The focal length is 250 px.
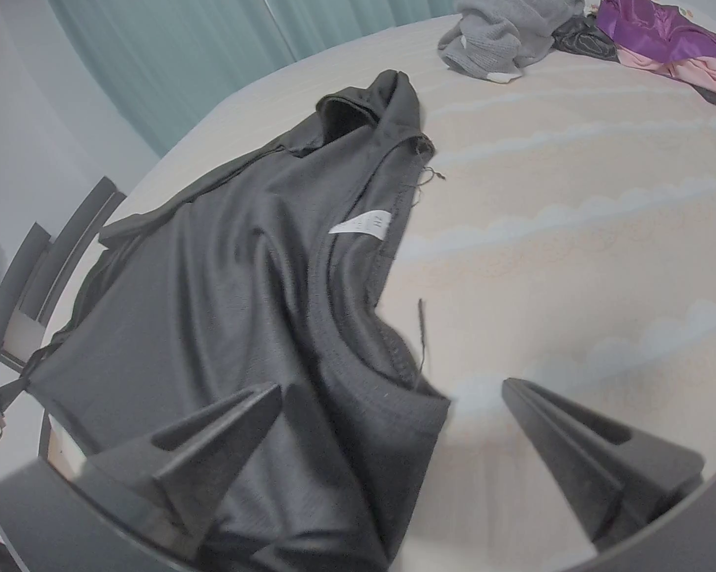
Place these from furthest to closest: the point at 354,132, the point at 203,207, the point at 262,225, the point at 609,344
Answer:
the point at 203,207, the point at 354,132, the point at 262,225, the point at 609,344

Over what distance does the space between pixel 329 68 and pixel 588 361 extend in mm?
716

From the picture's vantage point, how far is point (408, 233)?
141 mm

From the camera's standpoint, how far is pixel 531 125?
0.147 m

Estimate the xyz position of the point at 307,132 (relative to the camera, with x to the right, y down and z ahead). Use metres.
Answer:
(-0.054, -0.153, 0.229)

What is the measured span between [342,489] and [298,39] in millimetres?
1705

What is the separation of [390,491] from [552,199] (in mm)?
163

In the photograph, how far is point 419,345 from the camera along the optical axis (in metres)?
0.109

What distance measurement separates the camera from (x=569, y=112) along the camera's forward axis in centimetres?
14.0

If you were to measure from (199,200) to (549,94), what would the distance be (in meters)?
0.407

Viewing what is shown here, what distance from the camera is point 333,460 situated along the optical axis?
0.093 meters

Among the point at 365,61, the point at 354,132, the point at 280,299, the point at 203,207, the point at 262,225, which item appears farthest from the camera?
the point at 365,61

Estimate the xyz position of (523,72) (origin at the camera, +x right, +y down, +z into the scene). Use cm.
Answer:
(18.7, -24.5, 19.5)

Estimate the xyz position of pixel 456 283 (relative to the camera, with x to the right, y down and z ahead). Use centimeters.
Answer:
(4.7, -0.1, 11.6)

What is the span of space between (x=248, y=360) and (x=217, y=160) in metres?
0.377

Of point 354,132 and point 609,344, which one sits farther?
point 354,132

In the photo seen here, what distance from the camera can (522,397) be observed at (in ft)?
0.236

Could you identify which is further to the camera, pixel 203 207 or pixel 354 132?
pixel 203 207

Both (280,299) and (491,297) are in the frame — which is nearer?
(491,297)

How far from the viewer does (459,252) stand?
0.404 feet

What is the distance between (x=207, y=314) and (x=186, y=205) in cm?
21.1

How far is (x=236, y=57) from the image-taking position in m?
1.096

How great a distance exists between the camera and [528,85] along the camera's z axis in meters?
0.178
